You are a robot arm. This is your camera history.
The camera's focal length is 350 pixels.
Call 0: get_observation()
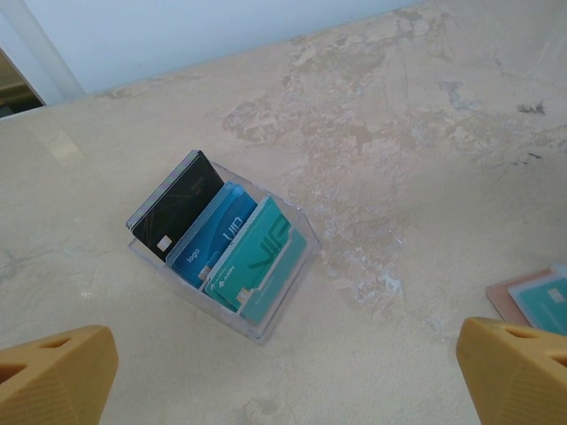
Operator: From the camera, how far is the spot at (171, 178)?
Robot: 0.278 m
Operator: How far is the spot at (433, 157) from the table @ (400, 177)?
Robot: 0.048 m
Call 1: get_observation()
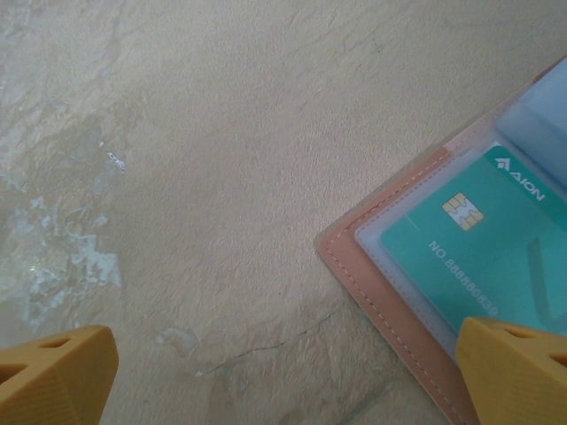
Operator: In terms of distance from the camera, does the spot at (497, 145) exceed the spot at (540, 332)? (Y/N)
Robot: Y
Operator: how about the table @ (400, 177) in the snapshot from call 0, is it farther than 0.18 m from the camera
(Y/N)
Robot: Y
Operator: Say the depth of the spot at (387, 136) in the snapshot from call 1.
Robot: 0.132 m
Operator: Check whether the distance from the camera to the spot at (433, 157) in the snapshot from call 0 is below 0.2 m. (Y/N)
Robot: N
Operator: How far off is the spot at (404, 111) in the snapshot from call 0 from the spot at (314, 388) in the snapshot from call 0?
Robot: 0.321 m
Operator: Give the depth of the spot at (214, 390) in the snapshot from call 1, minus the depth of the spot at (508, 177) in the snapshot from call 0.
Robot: -0.231 m
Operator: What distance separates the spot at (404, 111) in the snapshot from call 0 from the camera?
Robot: 0.413 m
